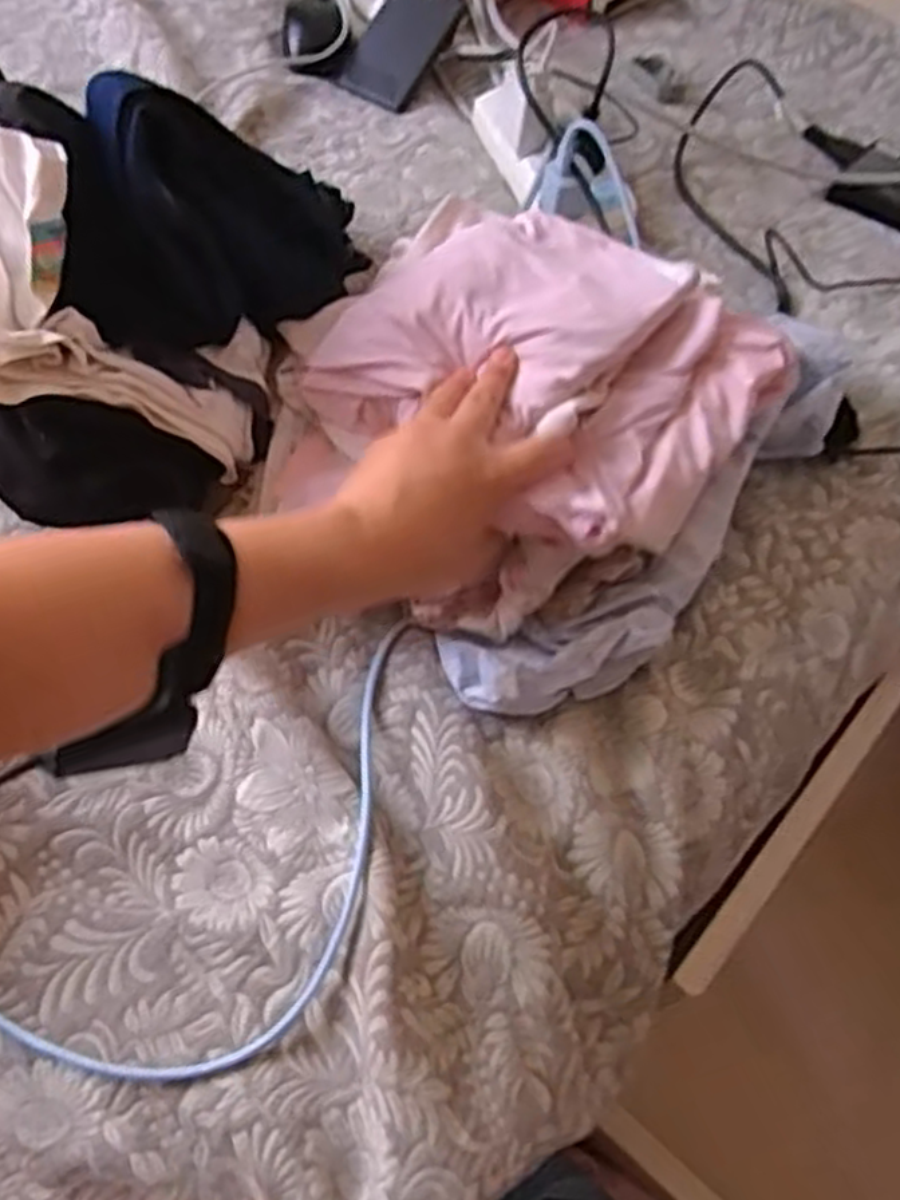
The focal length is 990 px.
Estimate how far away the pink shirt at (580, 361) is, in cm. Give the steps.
Endpoints: (676, 261), (418, 618)
True span ≈ 26.4 cm
Apparent span = √((676 − 418)² + (618 − 261)²) = 440 px
Distance from the camera = focal length × true span / apparent span = 990 × 26.4 / 440 = 59.4 cm
